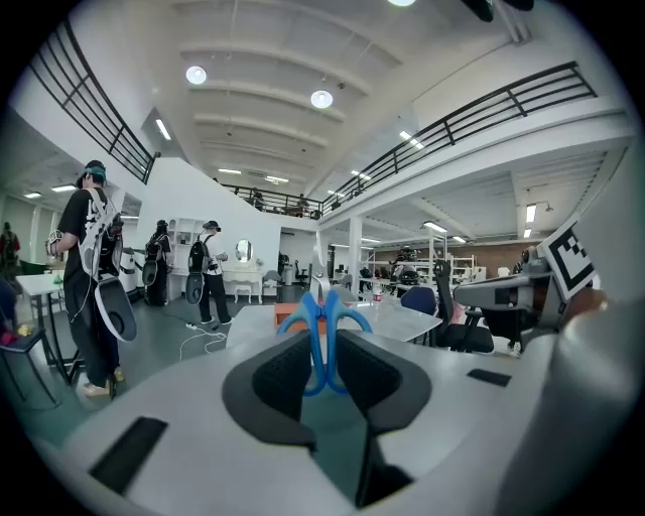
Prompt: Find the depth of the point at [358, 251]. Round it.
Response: That's 390 centimeters.

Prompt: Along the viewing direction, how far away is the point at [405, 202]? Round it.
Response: About 277 centimeters.

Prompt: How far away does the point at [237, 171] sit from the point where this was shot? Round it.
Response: Its depth is about 648 centimeters.

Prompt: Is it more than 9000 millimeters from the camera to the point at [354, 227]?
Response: No

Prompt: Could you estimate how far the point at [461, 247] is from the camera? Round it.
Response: Around 489 centimeters.

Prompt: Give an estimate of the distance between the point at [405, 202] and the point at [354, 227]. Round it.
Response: They're about 148 centimeters apart.

